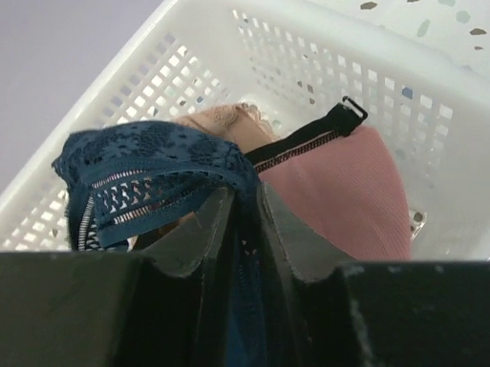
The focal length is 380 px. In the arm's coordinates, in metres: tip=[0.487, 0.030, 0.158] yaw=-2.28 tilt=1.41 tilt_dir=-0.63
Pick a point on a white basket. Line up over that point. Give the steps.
White basket: at (225, 41)
Going straight down, the gripper lands at: (243, 192)
Error right in the picture: about -0.048 m
Error up in the picture: about 0.157 m
Picture right, in the arm's axes = (cos(yaw), sin(yaw)) = (cos(-2.28), sin(-2.28)) = (-0.651, -0.759)
Picture up, in the arm's axes = (-sin(yaw), cos(yaw)) = (0.759, -0.651)
Move = error right * picture right + error up * picture up = -0.048 * (-0.651, -0.759) + 0.157 * (0.759, -0.651) = (0.150, -0.066) m
New position = tip + move = (0.487, 0.030) + (0.150, -0.066) = (0.637, -0.036) m
Length of the move = sqrt(0.150^2 + (-0.066)^2) = 0.164 m
Lined up before moving (within 0.02 m)? 0.164 >= 0.02, so no
